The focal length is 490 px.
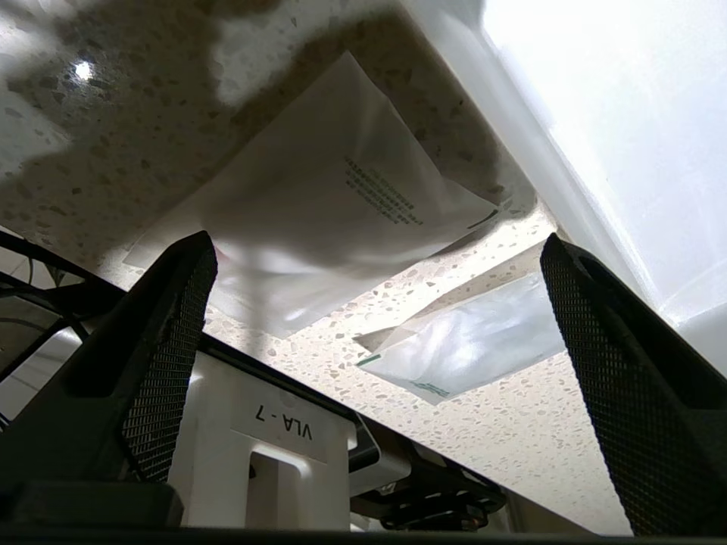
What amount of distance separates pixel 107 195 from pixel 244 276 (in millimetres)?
46

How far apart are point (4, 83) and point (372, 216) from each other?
0.306 ft

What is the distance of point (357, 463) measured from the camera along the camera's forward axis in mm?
478

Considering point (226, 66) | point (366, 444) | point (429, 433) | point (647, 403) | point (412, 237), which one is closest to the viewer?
point (647, 403)

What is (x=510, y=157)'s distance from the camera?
14.1 cm

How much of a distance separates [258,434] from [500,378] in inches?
8.32

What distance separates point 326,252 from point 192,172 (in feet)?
0.143

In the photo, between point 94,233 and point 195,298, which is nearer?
point 195,298

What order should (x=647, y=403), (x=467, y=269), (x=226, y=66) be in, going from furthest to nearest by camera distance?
(x=467, y=269) → (x=226, y=66) → (x=647, y=403)

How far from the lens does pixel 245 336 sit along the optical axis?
7.61 inches

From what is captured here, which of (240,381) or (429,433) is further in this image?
(240,381)

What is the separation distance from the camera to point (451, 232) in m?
0.140

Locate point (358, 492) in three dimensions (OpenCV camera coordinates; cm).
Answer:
(-0.6, 22.9, 51.3)

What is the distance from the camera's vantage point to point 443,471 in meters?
0.534

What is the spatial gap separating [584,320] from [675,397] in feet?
0.105

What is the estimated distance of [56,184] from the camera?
13.4 centimetres

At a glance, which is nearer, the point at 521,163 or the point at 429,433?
the point at 521,163

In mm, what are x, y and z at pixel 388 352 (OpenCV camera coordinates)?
(9, 30, 189)

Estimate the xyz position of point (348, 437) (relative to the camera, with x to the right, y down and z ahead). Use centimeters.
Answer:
(-1.4, 14.6, 43.9)

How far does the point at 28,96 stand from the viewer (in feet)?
0.376

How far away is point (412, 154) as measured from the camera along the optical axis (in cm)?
12.4

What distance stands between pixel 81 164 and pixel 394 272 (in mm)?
94

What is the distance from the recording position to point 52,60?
0.357 ft
